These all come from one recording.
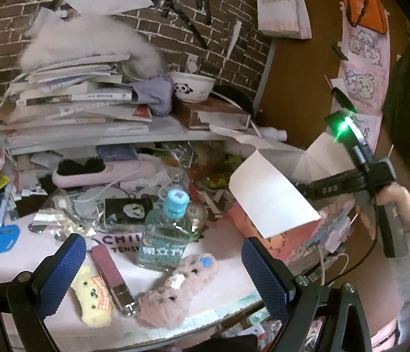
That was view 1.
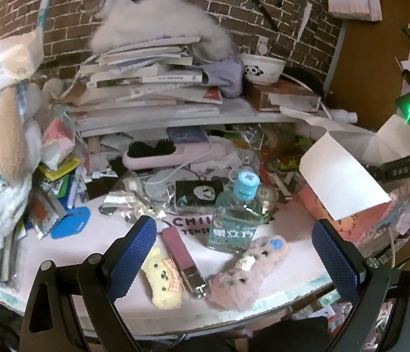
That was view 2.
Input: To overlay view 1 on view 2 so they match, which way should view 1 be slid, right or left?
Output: right
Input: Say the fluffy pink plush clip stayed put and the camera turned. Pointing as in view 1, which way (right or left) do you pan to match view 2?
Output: left
